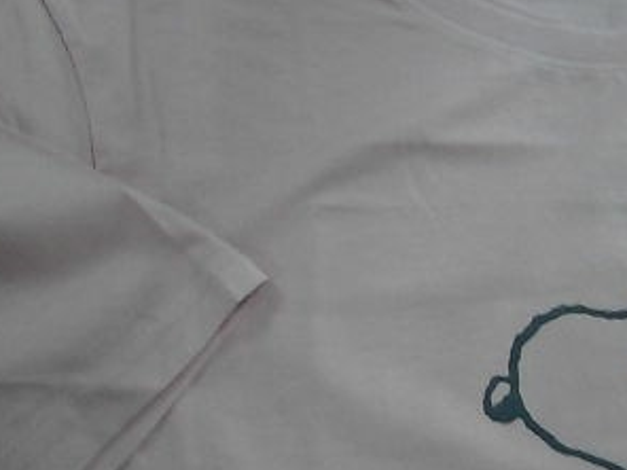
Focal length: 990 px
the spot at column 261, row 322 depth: 31.9 centimetres
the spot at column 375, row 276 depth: 33.2 centimetres
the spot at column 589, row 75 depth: 37.6 centimetres
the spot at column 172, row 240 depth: 32.5 centimetres
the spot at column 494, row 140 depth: 35.9 centimetres
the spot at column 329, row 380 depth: 31.5 centimetres
